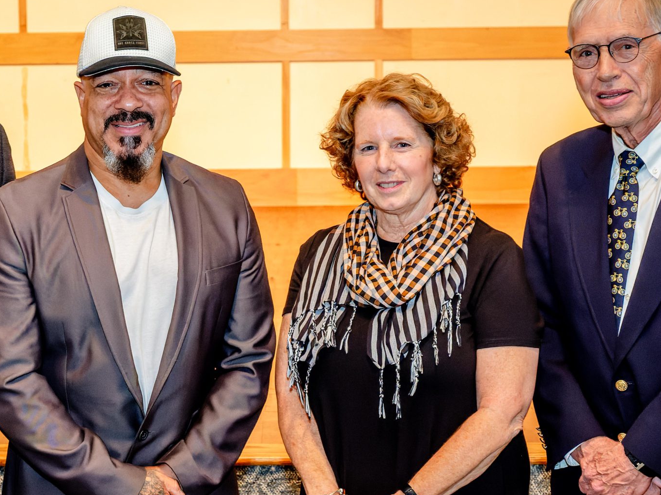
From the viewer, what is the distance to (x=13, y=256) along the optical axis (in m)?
1.95

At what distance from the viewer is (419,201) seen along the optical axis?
85.5 inches

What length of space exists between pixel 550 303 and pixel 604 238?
18 cm

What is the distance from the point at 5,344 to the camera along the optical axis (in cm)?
192

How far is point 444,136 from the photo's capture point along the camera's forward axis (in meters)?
2.14

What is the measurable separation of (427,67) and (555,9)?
3.22ft

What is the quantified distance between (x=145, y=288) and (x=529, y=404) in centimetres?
81

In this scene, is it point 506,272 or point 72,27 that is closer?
point 506,272

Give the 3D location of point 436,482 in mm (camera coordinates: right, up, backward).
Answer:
(206, -461, -2026)

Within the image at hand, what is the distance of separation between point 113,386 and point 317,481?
18.4 inches

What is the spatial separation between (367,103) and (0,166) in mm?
827

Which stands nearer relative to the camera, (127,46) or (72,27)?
(127,46)

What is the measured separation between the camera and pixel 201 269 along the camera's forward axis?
204 cm

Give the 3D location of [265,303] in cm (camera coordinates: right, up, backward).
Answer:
(-14, -12, -219)

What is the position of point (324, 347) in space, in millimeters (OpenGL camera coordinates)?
(-13, -209, -2157)

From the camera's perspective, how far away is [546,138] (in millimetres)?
7681

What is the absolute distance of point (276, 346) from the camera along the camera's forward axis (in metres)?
2.29

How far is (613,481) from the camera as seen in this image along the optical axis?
2.04m

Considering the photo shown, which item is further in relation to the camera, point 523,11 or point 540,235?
point 523,11

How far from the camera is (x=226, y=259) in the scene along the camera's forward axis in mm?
2094

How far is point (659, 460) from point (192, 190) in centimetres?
106
